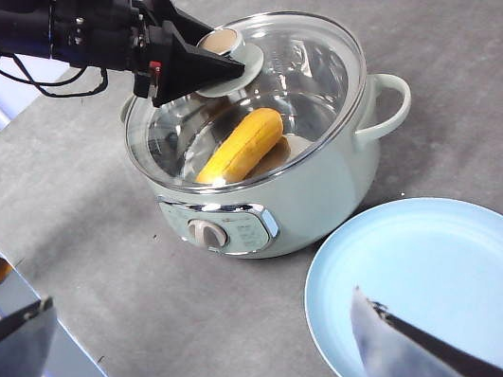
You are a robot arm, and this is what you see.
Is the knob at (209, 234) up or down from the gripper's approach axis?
Move the gripper down.
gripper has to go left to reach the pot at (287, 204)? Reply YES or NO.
NO.
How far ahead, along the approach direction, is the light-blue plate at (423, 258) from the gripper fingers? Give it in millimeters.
Around 245 mm to go.
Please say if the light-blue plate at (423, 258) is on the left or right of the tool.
Right!
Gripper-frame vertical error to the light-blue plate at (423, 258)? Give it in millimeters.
Move the gripper 100 mm down.
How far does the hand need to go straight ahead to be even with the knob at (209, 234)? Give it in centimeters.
Roughly 25.4 cm.
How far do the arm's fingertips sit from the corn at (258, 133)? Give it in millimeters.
Approximately 347 mm.
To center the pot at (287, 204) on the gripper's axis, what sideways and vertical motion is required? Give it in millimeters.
Move the gripper 71 mm right and 46 mm down.
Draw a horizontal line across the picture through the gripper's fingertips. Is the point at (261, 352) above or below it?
In the picture, the point at (261, 352) is below the gripper's fingertips.
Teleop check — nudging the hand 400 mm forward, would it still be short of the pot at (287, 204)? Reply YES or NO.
NO.
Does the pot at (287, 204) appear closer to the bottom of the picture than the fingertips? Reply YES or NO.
NO.
